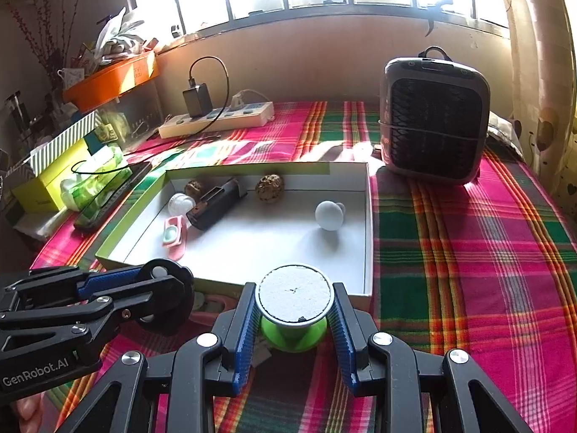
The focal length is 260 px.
Prompt: For someone facing the lens head-on, which arm, right or left, would have to reach across their body to touch the plaid cloth @ column 481, row 268?
Response: right

Prompt: Which side of the plaid cloth @ column 481, row 268 would you tap to send it toward the middle of the picture, left or right?
Response: right

